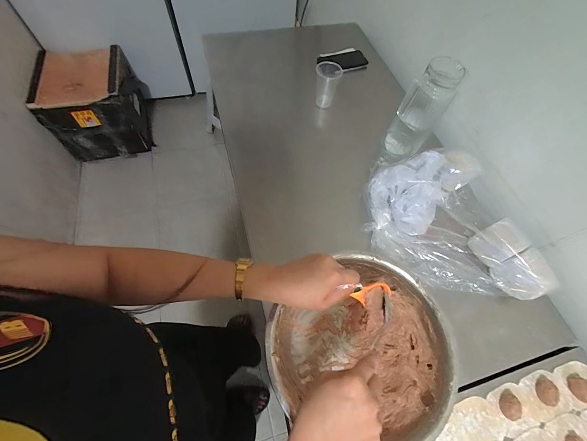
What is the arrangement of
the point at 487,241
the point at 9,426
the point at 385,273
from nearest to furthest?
the point at 9,426, the point at 385,273, the point at 487,241

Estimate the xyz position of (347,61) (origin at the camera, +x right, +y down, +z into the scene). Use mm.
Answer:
(185, -545, 927)

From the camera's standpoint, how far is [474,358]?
1.719ft

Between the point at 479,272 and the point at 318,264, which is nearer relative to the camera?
the point at 318,264

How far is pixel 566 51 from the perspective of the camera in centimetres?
59.2

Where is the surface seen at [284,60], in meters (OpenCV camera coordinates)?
(-0.042, -0.763, 1.290)

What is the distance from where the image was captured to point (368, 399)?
25.9 centimetres

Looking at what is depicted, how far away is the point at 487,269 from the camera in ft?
1.82

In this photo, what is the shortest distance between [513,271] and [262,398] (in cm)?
102.7

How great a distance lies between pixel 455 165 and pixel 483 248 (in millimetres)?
206

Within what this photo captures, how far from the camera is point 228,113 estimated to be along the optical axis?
1.64 m

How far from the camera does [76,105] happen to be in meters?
1.34

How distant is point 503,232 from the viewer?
0.56 meters

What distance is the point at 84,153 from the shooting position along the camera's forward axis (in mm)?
1536

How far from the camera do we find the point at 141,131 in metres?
1.60

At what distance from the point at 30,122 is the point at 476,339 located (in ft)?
6.44

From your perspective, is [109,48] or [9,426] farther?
[109,48]

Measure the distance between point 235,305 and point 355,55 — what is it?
3.712 feet

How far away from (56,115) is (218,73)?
834 millimetres

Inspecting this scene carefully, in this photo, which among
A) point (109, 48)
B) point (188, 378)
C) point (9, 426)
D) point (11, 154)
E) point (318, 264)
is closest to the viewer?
point (9, 426)

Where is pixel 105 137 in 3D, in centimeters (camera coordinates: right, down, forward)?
(-103.6, -45.8, 149.3)

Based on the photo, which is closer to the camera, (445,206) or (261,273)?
(261,273)

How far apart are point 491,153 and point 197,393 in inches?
52.59
